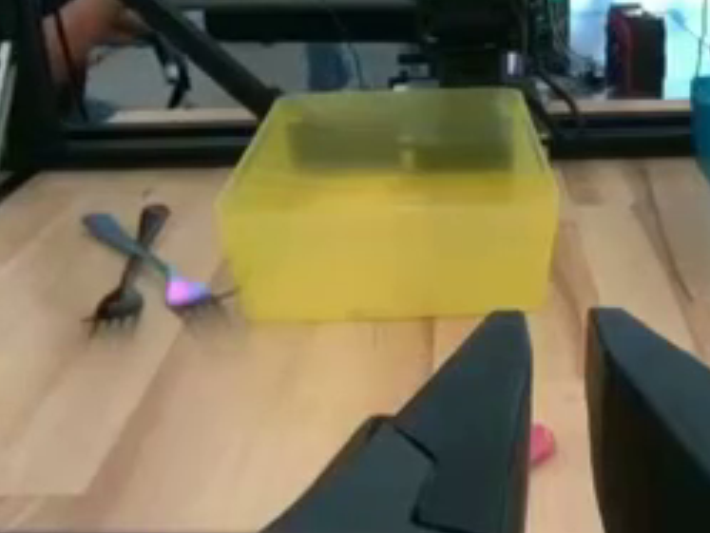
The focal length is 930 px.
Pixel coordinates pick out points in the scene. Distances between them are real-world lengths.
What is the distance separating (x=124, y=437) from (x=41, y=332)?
12.9cm

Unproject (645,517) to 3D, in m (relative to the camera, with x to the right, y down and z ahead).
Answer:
(0.026, 0.022, 0.081)

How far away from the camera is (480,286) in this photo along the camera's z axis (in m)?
0.500

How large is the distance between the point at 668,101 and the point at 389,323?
0.469 m

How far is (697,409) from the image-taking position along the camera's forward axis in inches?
2.98

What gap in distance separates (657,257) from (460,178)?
0.192 metres

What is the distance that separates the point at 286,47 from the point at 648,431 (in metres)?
1.206

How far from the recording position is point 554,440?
15.78 inches

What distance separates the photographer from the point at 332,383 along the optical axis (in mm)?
460

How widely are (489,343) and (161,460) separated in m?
0.345

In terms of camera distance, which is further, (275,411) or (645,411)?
(275,411)

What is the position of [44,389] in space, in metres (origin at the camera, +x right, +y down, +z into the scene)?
(-0.147, 0.058, 0.477)

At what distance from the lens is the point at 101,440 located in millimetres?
435

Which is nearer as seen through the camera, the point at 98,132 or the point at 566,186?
the point at 566,186

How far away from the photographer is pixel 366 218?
0.484 meters

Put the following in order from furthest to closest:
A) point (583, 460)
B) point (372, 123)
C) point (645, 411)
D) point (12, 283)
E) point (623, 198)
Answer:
point (372, 123)
point (623, 198)
point (12, 283)
point (583, 460)
point (645, 411)

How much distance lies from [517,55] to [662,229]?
21.1cm

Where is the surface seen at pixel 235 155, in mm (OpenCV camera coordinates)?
(-97, -94, 785)

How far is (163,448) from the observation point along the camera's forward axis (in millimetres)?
423

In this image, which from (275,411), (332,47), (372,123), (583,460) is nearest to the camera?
(583,460)

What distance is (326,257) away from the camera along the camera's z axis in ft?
1.631

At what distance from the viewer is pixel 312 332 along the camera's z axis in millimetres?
509

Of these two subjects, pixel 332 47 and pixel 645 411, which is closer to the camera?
pixel 645 411
